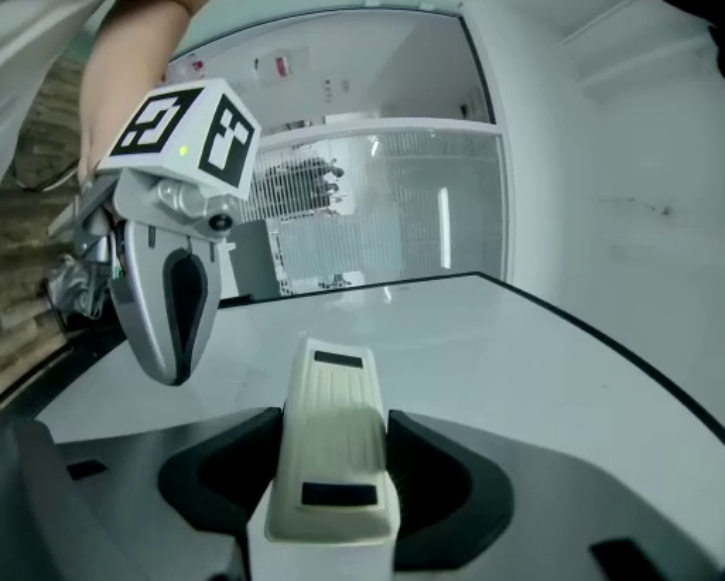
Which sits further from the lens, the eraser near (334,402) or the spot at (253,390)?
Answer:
the spot at (253,390)
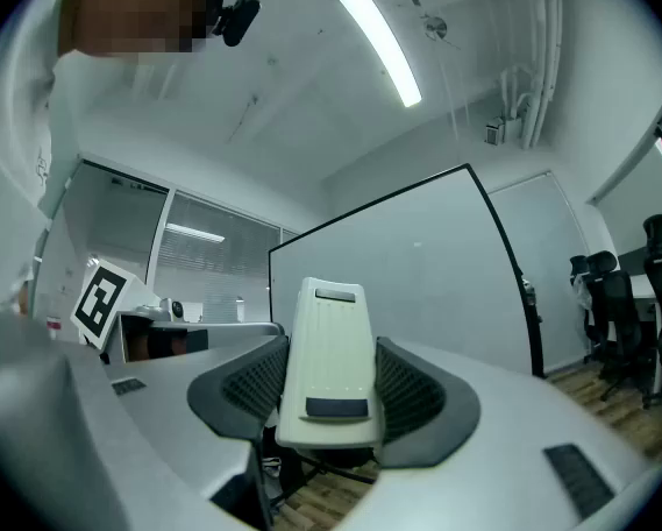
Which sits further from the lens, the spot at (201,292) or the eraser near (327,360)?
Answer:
the spot at (201,292)
